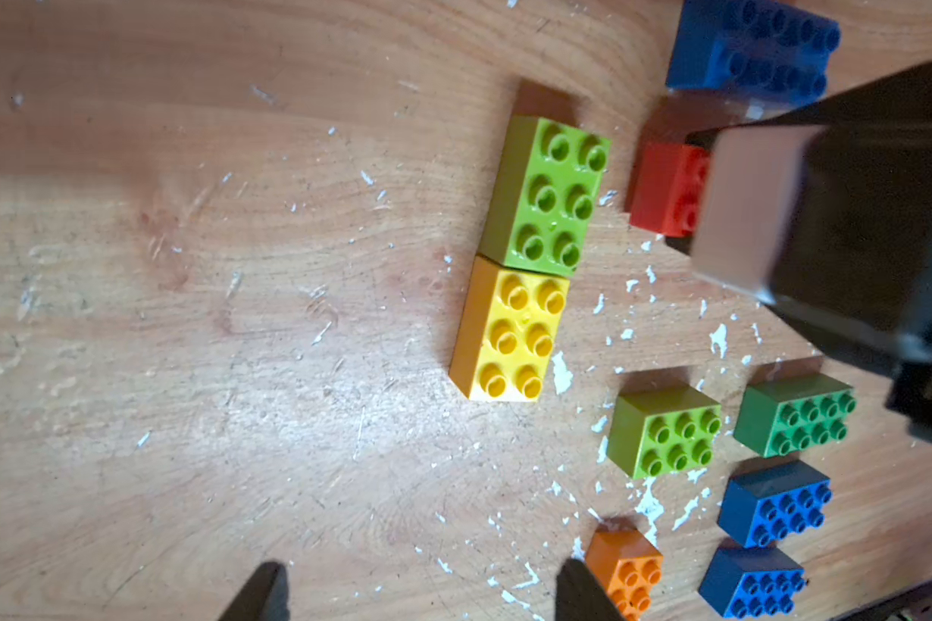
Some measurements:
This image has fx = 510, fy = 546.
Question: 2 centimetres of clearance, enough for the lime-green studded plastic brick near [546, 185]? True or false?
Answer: False

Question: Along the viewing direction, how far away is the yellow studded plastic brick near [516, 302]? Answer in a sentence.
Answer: The z-distance from the camera to the yellow studded plastic brick near [516, 302] is 18.5 centimetres.

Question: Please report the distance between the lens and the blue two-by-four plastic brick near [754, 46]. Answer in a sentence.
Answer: The blue two-by-four plastic brick near [754, 46] appears at a camera distance of 19.1 centimetres.

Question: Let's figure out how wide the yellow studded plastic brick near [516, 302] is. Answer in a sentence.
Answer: To fit around the yellow studded plastic brick near [516, 302], the fingers should spread 3.6 centimetres.

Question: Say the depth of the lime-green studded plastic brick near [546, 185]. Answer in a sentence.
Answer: The distance between the lens and the lime-green studded plastic brick near [546, 185] is 17.3 centimetres.

